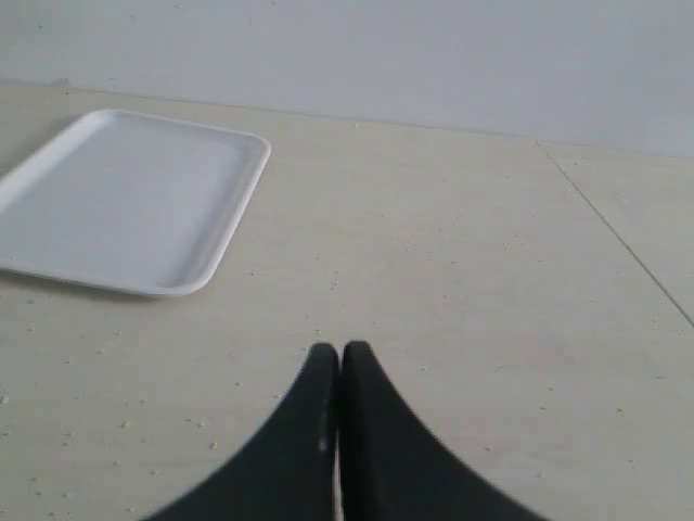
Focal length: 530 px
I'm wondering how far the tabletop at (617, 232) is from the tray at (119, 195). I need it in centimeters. roughly 47.5 cm
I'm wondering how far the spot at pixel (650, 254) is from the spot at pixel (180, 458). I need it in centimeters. roughly 45.6 cm
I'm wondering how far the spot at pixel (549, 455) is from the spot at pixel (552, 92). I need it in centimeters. roughly 48.5 cm
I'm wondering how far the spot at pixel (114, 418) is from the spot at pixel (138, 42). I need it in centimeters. roughly 45.2 cm
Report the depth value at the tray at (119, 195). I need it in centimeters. roughly 46.0 cm
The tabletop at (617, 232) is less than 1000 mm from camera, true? yes
